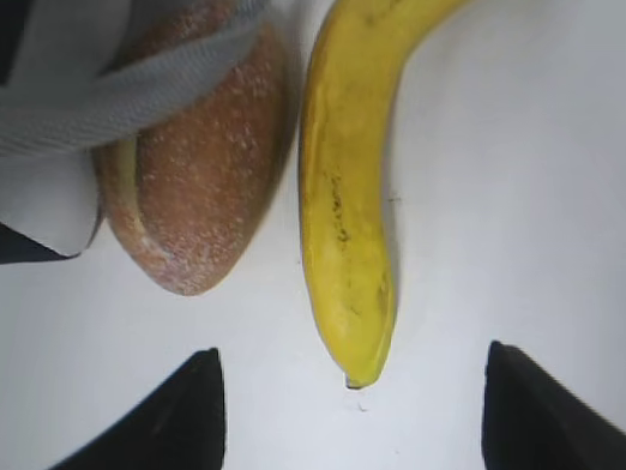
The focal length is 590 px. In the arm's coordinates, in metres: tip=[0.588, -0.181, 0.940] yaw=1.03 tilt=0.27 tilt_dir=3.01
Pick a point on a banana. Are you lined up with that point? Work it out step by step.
Banana: at (367, 42)
Spot straight below the gripper: (378, 281)
Error right in the image ≈ -0.004 m
Error up in the image ≈ 0.088 m
Image right, in the arm's axes = (cos(yaw), sin(yaw)) = (cos(1.03), sin(1.03)) = (0.515, 0.857)
Image up, in the arm's axes = (-sin(yaw), cos(yaw)) = (-0.857, 0.515)
Move = error right * image right + error up * image up = -0.004 * (0.515, 0.857) + 0.088 * (-0.857, 0.515) = (-0.077, 0.042) m
Target = tip + move = (0.588, -0.181) + (-0.077, 0.042) = (0.511, -0.139) m
Distance to move = sqrt((-0.077)^2 + 0.042^2) = 0.088 m
Lined up (within 0.02 m)? 0.088 >= 0.02, so no
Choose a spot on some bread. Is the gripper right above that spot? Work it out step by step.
Bread: at (185, 186)
Spot straight below the gripper: (378, 281)
Error right in the image ≈ -0.067 m
Error up in the image ≈ 0.038 m
Image right, in the arm's axes = (cos(yaw), sin(yaw)) = (cos(1.03), sin(1.03)) = (0.515, 0.857)
Image up, in the arm's axes = (-sin(yaw), cos(yaw)) = (-0.857, 0.515)
Move = error right * image right + error up * image up = -0.067 * (0.515, 0.857) + 0.038 * (-0.857, 0.515) = (-0.067, -0.038) m
Target = tip + move = (0.588, -0.181) + (-0.067, -0.038) = (0.521, -0.219) m
Distance to move = sqrt((-0.067)^2 + (-0.038)^2) = 0.077 m
Lined up (within 0.02 m)? 0.077 >= 0.02, so no
